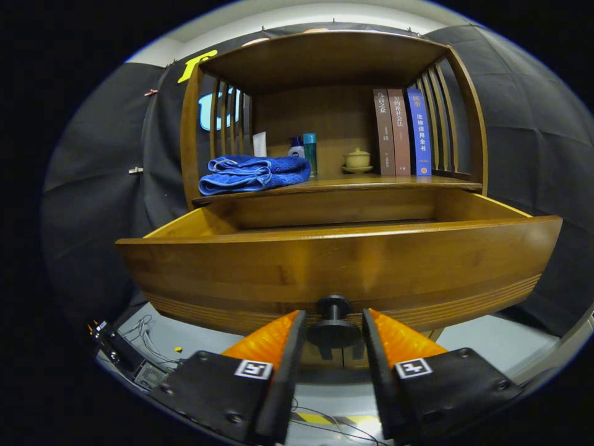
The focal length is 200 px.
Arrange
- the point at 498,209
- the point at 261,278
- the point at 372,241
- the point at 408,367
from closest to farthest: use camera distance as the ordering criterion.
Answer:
the point at 408,367 → the point at 372,241 → the point at 261,278 → the point at 498,209

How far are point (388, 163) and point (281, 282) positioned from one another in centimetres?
41.7

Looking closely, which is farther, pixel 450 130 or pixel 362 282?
pixel 450 130

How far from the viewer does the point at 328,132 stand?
574 millimetres

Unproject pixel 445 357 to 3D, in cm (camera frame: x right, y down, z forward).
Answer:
(6.1, 6.9, 5.1)

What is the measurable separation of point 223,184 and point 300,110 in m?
0.431

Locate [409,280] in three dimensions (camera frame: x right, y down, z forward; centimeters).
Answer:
(8.5, 5.1, 13.2)

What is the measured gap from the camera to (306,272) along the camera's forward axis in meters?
0.145

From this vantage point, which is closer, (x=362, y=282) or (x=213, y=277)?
(x=362, y=282)

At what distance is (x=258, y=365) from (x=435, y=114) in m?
0.599

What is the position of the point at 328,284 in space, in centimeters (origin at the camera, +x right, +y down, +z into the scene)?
(2.2, 5.3, 14.5)

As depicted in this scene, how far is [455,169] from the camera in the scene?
319 mm

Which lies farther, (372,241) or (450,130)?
(450,130)

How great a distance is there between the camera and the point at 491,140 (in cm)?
50.2

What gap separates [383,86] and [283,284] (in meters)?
0.715

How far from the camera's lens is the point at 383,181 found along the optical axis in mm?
294

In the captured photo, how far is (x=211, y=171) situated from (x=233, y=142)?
6.91 inches

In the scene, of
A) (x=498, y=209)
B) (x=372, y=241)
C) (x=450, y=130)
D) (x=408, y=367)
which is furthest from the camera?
(x=450, y=130)

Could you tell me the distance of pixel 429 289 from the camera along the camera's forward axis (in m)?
0.132

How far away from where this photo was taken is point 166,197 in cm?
108.6

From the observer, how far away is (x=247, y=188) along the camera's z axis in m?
0.329

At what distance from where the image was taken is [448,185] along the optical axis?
0.254 meters

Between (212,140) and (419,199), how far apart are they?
0.486 metres
